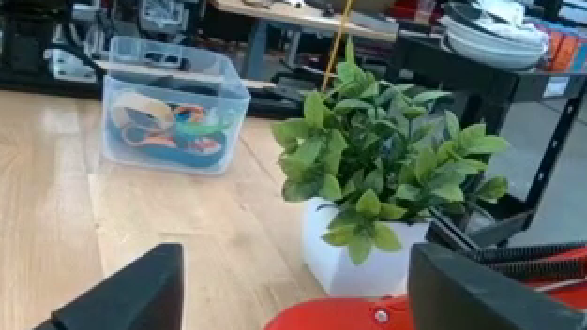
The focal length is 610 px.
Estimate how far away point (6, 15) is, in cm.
66.8
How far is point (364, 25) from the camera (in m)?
2.43
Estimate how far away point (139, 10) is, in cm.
217.3
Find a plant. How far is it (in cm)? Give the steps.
Position in the image: (379, 156)
Opposite edges: (308, 94), (437, 211)
Span in pixels = √((437 - 308)² + (211 - 94)²) = 174 px
Actual span ≈ 10.9 cm
Distance from the camera = focal length · actual span / span in pixels = 610 · 10.9 / 174 = 38.2 cm
